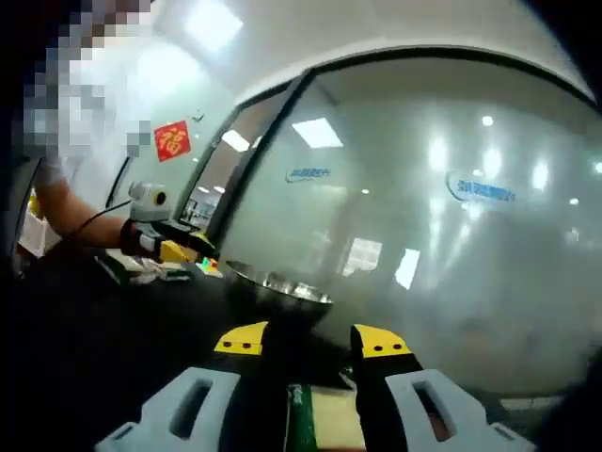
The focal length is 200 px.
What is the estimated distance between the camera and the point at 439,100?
533 mm

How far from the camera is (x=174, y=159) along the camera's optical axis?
142.3 centimetres

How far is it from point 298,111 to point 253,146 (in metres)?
0.328

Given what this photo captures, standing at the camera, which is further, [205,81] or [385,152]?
[205,81]

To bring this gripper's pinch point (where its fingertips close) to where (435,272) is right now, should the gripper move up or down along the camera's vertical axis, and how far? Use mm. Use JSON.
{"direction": "down", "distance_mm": 48}

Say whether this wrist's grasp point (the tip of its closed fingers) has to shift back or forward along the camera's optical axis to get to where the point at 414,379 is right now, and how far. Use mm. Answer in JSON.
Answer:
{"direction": "back", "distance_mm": 78}

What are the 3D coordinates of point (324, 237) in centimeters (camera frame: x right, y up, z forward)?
(4.7, -2.1, 62.5)

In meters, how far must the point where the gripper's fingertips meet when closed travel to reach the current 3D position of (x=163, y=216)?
0.333

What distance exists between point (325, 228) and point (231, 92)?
2.006 m

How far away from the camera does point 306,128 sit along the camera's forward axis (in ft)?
2.893

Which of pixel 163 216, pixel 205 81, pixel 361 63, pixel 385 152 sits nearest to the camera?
pixel 163 216

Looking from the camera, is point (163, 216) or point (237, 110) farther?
point (237, 110)

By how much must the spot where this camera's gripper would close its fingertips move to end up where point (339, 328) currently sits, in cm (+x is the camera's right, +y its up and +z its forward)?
(7.2, -21.4, 37.4)

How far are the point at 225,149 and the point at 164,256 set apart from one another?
1.562 meters

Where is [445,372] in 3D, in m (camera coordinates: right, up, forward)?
(0.335, -0.348, 0.307)

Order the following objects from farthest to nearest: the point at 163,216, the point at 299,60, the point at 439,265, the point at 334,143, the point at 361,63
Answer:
the point at 299,60 > the point at 361,63 > the point at 334,143 > the point at 439,265 > the point at 163,216

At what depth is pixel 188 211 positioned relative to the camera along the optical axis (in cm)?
155.2

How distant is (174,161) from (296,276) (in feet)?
5.337

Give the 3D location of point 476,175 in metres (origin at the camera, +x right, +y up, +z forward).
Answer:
(0.485, 0.161, 0.407)

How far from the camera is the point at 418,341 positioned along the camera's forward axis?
38.1 centimetres

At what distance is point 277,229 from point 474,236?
2.159 ft

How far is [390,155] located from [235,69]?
191.3cm

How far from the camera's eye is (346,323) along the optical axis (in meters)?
0.496

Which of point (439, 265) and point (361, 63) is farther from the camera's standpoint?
point (361, 63)

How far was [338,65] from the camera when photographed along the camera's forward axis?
1011mm

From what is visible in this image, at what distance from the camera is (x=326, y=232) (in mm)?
624

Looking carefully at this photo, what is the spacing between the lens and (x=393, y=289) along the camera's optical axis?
0.461m
